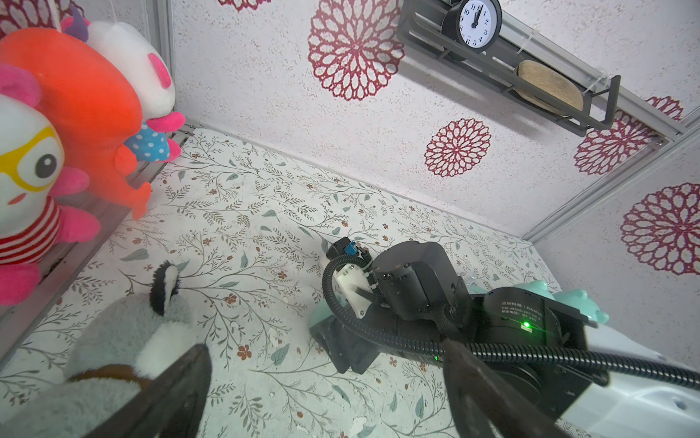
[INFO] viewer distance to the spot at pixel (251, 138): 63.3 centimeters
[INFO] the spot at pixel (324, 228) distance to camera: 52.3 centimeters
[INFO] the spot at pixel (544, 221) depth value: 83.8 centimeters
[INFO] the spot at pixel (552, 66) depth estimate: 49.4 centimeters
